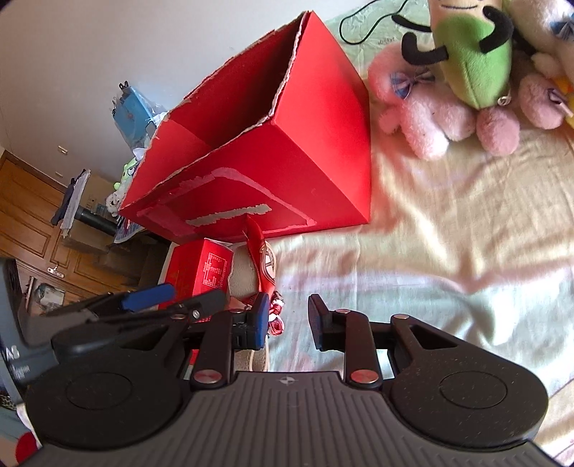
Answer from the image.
1. Estimate depth: the point at (263,262). Use a full sentence.
The estimated depth of the point at (263,262) from the camera is 23.4 cm.
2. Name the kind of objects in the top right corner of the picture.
stuffed toys
3. Find the distance between the carton at (204,273) and the camera. Use a full sentence.
The estimated depth of the carton at (204,273) from the camera is 29.0 cm.
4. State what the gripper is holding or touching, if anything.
It doesn't appear to be holding anything.
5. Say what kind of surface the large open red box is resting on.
The large open red box is on a light wooden tabletop.
6. Quick one: pixel (422,33) or the big box at (287,172), which is farther out from the camera? Use a full sentence.
Of the big box at (287,172) and pixel (422,33), the camera is farther from pixel (422,33).
